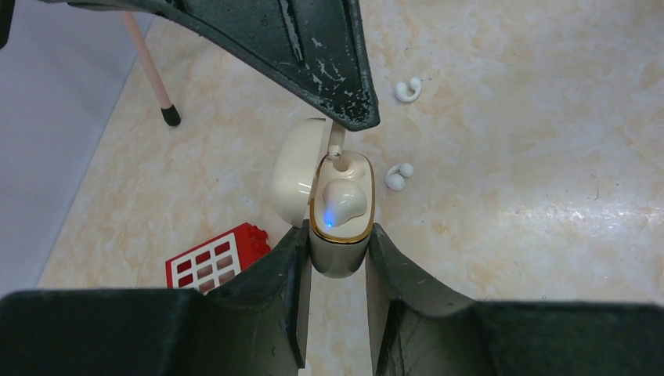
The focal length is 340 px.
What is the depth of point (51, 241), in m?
0.47
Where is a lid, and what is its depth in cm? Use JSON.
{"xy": [301, 153], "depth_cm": 11.4}
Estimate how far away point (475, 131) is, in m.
0.31
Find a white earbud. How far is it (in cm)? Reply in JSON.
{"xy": [399, 171], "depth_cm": 31.7}
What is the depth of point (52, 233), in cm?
47.1
